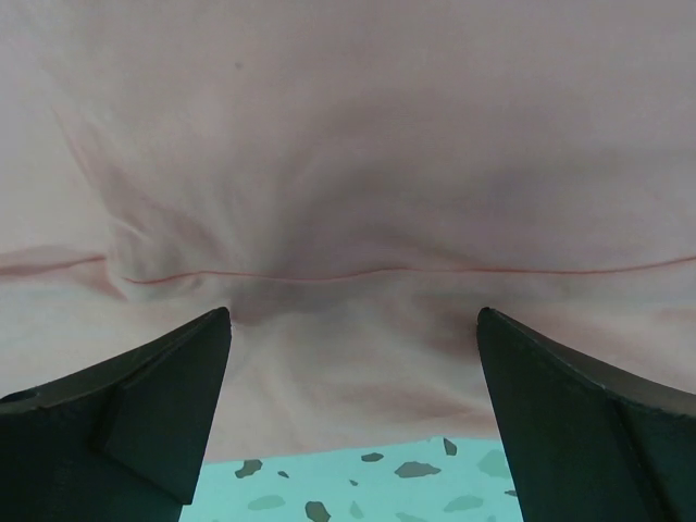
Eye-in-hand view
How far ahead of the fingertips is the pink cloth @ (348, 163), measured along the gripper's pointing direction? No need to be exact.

28 millimetres

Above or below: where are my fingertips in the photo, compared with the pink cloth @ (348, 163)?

below

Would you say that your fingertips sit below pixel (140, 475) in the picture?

no

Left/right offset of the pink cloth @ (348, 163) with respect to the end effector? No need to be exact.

left: 1 millimetre

